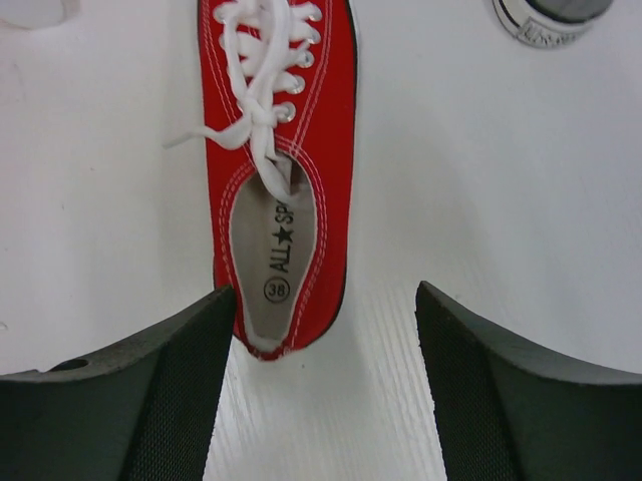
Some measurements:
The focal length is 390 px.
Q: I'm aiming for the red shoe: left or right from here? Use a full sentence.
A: Relative to my fingers, the red shoe is on my left.
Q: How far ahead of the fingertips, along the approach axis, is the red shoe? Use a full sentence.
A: Along where the gripper points, the separation between its tips and the red shoe is 80 mm.
